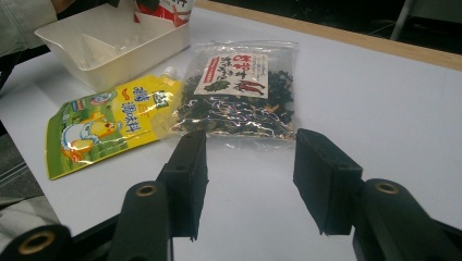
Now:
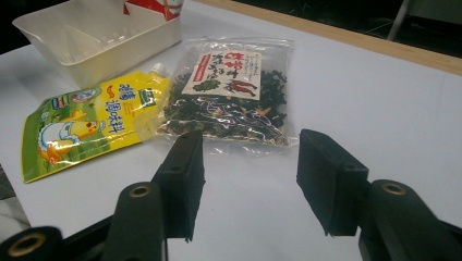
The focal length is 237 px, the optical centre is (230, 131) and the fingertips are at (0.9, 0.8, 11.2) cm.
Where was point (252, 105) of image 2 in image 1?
[261, 103]
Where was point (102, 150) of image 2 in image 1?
[121, 148]
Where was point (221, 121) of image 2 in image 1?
[232, 118]
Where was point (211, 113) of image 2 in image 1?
[223, 111]
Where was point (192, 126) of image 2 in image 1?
[205, 124]
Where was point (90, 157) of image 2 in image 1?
[110, 155]
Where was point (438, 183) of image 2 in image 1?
[438, 178]
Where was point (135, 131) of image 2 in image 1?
[151, 129]
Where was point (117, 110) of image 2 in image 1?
[132, 111]
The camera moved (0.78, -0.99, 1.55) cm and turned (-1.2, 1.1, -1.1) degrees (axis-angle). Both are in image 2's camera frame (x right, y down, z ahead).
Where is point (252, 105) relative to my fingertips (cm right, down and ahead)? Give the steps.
Match in image 1: (261, 103)
Lens distortion: small
Without the rotation = (261, 103) rotated by (1.2, -1.1, 1.1) degrees = (257, 99)
Shift in y = 99 - 105 = -6 px, too small to triangulate
Depth ≈ 28.7 cm
Right of the camera = (x - centre x) · depth / focal length = (252 - 230) · 28.7 / 237 = 2.7 cm
Down from the camera = (y - centre y) · depth / focal length = (105 - 131) · 28.7 / 237 = -3.1 cm
From the fingertips = (right, down, depth) - fingertips = (2.7, -3.1, 28.7) - (0.9, 0.8, 11.2) = (1.8, -3.9, 17.5) cm
Between the fingers? no
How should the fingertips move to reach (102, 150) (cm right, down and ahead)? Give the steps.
Match in image 1: (121, 148)
Lens distortion: small
Without the rotation = (121, 148) rotated by (1.2, -1.1, 1.1) degrees = (115, 141)
Shift in x = 115 - 102 = 13 px
Pixels from centre = 115 - 230 = -115 px
Depth = (focal length · move right - pixels from centre · move ahead) / shift = (237 · 0.78 - (-115) · 1.55) / 13 = (184.86 - (-178.25)) / 13 = 363.11 / 13 = 27.9 cm
Right of the camera = (x - centre x) · depth / focal length = (102 - 230) · 27.9 / 237 = -15.1 cm
Down from the camera = (y - centre y) · depth / focal length = (150 - 131) · 27.9 / 237 = 2.2 cm
From the fingertips = (right, down, depth) - fingertips = (-15.1, 2.2, 27.9) - (0.9, 0.8, 11.2) = (-16.0, 1.4, 16.7) cm
Between the fingers? no
